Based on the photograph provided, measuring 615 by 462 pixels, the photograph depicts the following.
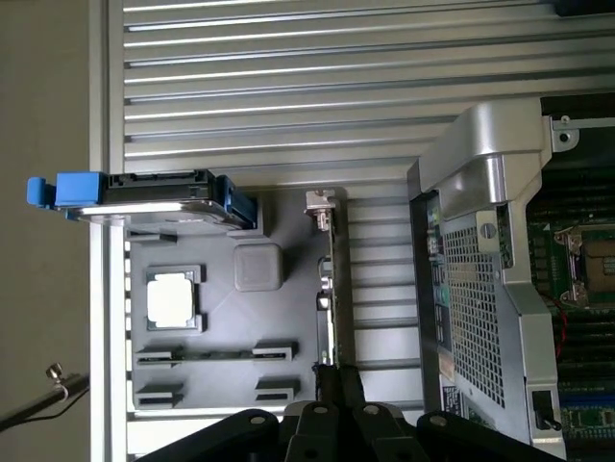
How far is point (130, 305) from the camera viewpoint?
1.232ft

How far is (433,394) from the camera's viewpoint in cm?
34.4

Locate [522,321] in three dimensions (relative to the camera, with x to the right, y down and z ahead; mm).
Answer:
(114, 46, 197)

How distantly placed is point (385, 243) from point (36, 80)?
1518 mm

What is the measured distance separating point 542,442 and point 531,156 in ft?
0.49

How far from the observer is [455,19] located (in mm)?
392

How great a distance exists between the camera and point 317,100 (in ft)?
1.28

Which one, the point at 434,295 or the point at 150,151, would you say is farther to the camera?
the point at 150,151

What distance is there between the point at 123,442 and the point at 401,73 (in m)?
0.46

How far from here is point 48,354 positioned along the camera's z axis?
1.25 m

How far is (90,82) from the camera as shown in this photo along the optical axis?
1.313 ft

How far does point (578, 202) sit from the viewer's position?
1.140ft

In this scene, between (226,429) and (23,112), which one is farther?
(23,112)

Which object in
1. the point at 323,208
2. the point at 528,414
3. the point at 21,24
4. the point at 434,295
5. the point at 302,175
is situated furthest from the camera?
the point at 21,24

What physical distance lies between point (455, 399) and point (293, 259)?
0.643 feet

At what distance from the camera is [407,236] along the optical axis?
14.69 inches

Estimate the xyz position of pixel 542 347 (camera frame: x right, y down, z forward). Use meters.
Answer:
(0.123, 0.059, 0.196)

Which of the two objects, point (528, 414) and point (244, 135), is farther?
point (244, 135)

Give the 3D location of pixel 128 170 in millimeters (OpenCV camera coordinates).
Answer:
(-186, -67, 391)

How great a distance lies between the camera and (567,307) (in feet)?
1.12

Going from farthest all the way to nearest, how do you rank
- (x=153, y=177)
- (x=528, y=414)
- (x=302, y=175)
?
(x=302, y=175), (x=153, y=177), (x=528, y=414)

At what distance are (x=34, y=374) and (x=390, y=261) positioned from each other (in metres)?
1.40

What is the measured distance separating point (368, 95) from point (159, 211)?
0.830ft
